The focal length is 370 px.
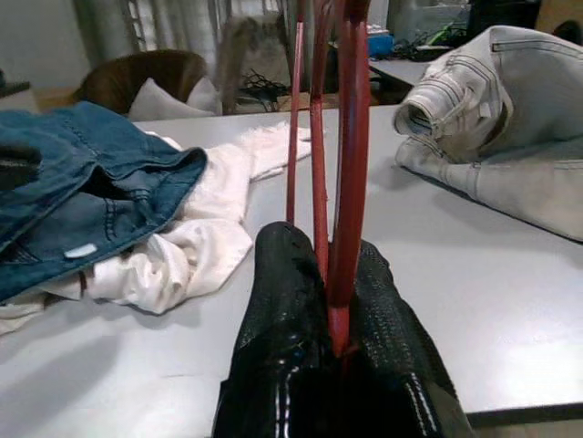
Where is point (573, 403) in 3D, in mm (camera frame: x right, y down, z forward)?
(169, 113, 218)

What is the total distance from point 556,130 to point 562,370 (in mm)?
290

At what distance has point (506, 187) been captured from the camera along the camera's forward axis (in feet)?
1.304

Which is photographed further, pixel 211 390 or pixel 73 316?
pixel 73 316

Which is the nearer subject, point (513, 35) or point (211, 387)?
point (211, 387)

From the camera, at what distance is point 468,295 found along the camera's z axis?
0.295m

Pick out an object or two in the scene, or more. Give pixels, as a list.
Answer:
- red hanger (342, 137)

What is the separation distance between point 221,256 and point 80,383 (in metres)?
0.137

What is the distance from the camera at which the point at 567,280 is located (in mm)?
305

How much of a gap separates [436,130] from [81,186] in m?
0.347

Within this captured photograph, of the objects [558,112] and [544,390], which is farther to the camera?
[558,112]

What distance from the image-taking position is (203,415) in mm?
216

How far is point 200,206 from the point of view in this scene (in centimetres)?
40.0

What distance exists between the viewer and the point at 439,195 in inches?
17.38

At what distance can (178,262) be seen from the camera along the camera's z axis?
29.6 centimetres

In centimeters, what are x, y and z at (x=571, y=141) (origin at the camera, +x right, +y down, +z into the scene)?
(30.4, -7.7, 39.2)

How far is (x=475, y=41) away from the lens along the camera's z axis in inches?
14.39

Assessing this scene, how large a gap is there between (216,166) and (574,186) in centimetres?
40.0
